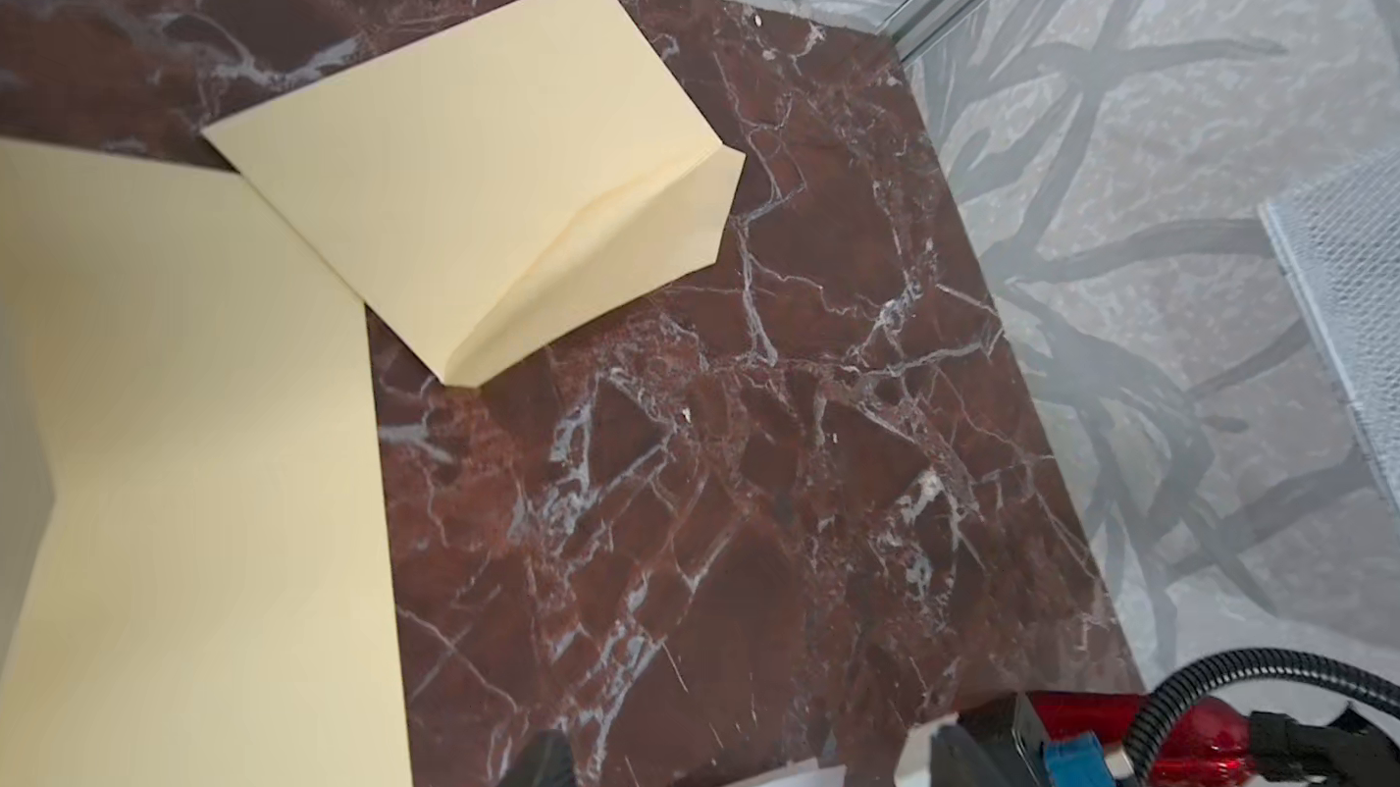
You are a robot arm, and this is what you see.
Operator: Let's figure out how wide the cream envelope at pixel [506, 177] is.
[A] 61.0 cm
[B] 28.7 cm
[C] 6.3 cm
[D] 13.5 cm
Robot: [D] 13.5 cm
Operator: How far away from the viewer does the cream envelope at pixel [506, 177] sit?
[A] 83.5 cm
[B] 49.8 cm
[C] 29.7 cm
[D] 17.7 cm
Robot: [C] 29.7 cm
